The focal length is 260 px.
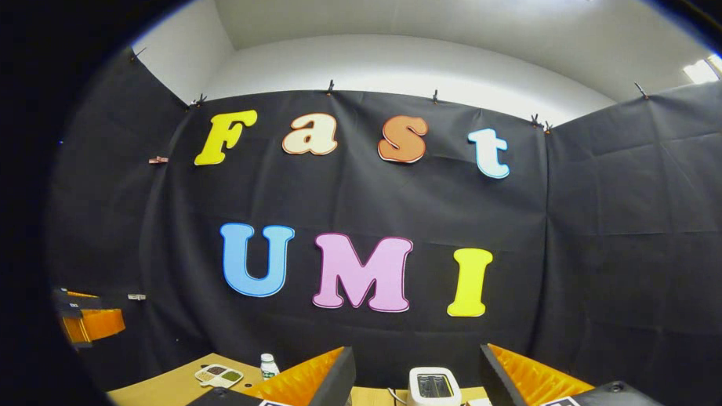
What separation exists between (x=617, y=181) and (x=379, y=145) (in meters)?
1.077

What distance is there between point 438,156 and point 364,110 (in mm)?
452

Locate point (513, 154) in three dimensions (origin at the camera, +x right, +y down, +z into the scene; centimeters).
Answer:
(73.6, -30.0, 106.8)

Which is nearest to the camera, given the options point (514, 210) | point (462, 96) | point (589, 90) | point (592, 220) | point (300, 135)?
point (592, 220)

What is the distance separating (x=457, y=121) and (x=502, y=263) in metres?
0.815

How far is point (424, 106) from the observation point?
120.0 centimetres

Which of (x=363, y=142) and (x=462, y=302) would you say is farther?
(x=363, y=142)

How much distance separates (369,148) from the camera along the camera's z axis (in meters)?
1.114

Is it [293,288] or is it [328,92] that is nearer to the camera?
[293,288]

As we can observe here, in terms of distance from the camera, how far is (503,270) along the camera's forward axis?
0.901m

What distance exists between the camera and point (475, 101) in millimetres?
1381

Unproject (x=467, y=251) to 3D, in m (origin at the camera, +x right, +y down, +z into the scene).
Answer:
(0.431, 0.219, 0.941)

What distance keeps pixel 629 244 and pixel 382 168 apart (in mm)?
1092

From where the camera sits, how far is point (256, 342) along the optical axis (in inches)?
34.21

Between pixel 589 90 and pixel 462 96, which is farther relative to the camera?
pixel 589 90

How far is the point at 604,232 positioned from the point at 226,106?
1953mm

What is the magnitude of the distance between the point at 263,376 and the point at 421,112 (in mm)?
1396

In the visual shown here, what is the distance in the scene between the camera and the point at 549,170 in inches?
40.96

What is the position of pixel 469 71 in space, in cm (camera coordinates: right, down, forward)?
(75.0, -120.6, 159.5)

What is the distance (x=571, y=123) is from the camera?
953 millimetres

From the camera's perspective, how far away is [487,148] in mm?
1085

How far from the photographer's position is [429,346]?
2.730 ft

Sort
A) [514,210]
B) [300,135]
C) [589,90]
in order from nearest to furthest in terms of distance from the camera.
[514,210] < [300,135] < [589,90]
